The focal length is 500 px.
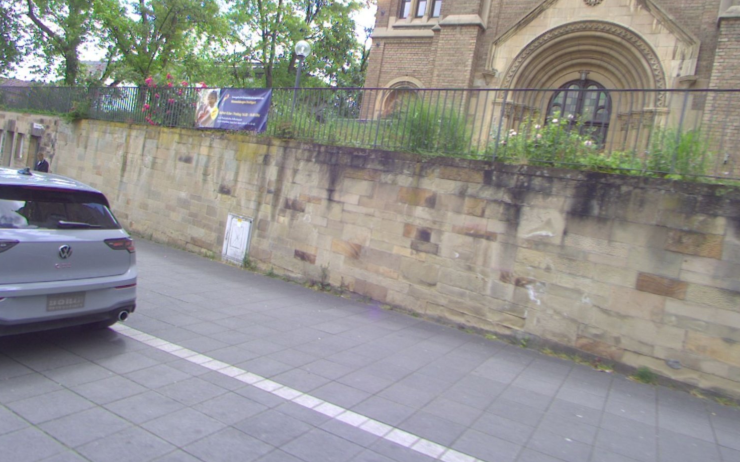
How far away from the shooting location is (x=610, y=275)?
569cm

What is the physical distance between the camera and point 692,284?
524 centimetres

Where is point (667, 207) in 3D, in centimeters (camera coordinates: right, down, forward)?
(319, -24, 539)

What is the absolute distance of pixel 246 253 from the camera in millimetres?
9472

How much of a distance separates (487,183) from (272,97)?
16.2ft

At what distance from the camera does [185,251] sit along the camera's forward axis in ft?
35.5

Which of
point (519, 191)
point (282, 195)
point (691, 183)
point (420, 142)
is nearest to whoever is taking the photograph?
point (691, 183)

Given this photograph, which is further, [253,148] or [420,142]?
[253,148]

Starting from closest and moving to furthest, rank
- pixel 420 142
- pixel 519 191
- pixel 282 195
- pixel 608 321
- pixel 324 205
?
pixel 608 321 → pixel 519 191 → pixel 420 142 → pixel 324 205 → pixel 282 195

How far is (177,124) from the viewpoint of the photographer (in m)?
12.7

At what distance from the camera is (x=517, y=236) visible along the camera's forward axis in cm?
635

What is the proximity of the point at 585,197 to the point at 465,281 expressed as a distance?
183cm

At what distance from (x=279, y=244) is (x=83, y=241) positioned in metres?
5.06

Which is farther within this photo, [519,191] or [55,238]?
[519,191]

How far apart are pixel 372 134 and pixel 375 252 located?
202cm

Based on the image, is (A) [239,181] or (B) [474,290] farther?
(A) [239,181]

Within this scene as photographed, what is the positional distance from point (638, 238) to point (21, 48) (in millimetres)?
29720

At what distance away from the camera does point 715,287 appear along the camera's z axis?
201 inches

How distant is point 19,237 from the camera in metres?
3.59

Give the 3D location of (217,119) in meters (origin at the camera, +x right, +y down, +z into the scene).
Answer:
(-3.29, -2.33, 10.61)

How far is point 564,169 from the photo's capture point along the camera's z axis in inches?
240

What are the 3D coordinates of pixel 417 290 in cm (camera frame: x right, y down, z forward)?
(68, 82, 724)

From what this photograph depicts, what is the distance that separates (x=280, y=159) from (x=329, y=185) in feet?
4.49
